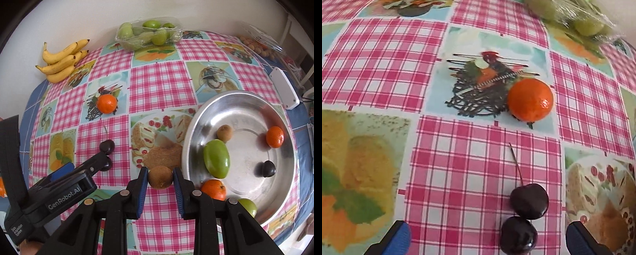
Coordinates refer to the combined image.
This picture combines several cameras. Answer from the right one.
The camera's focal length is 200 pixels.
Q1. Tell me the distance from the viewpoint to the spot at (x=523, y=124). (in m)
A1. 0.18 m

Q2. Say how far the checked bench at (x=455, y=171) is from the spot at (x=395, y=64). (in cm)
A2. 12 cm

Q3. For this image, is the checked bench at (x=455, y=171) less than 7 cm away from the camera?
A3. no

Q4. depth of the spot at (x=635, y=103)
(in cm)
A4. 25 cm

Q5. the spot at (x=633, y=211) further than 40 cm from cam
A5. no

